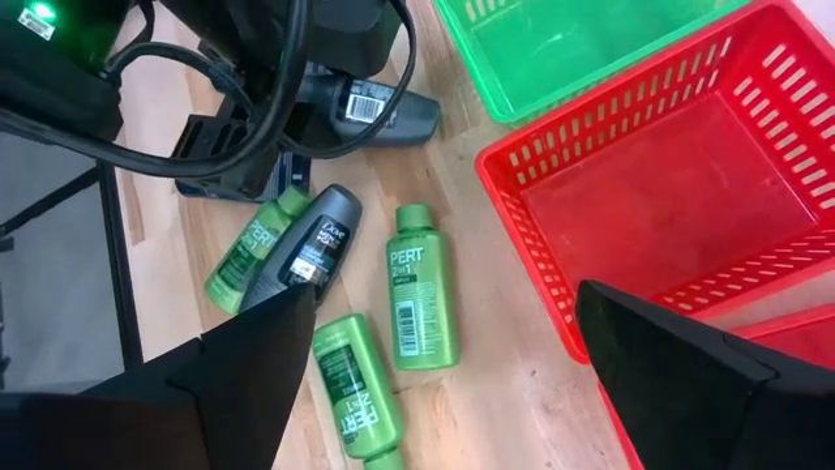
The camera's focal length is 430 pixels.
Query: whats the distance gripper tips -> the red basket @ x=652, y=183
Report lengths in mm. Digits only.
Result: 185
